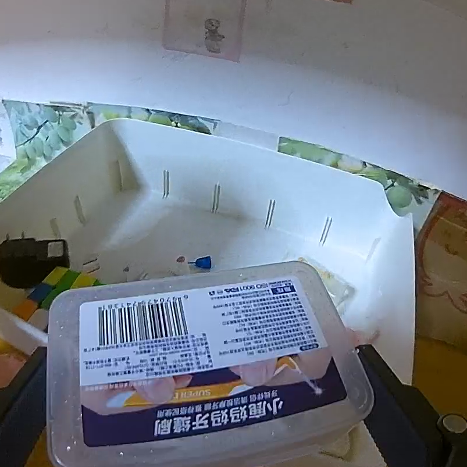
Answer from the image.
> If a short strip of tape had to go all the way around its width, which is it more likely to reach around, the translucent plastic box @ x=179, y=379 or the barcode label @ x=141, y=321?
the barcode label
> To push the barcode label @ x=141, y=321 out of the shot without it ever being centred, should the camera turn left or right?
right
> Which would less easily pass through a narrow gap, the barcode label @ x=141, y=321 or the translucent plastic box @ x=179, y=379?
the translucent plastic box
